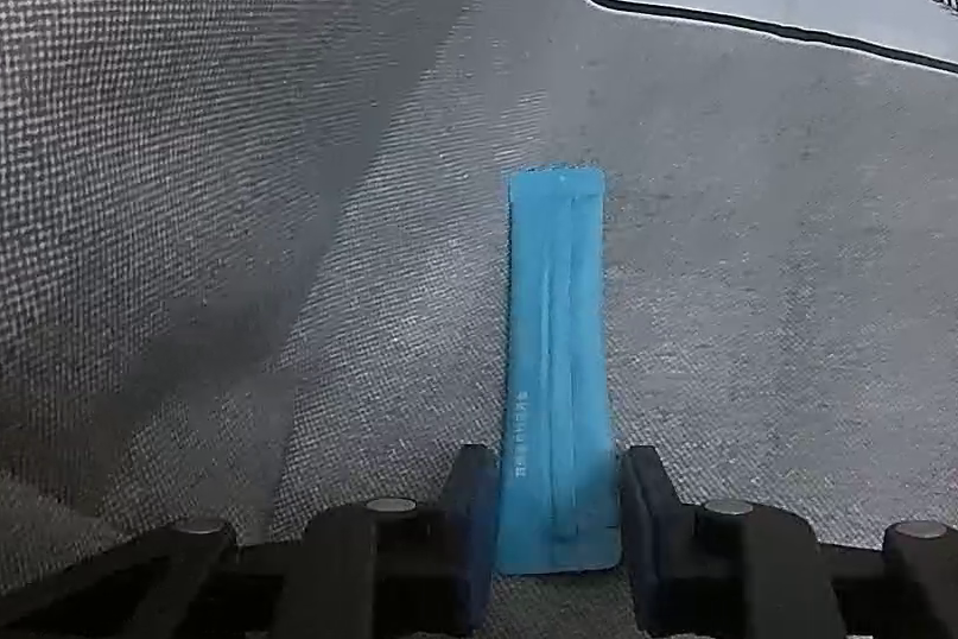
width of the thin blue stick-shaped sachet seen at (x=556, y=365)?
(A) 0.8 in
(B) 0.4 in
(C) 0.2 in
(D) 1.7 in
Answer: A
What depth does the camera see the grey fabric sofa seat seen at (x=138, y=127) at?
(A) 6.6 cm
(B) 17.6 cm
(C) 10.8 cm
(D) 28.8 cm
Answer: C
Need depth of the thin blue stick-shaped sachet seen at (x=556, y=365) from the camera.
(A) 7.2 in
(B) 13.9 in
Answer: A
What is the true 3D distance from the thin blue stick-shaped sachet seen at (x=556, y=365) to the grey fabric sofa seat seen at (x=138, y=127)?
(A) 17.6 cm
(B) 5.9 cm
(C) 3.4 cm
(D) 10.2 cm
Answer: D
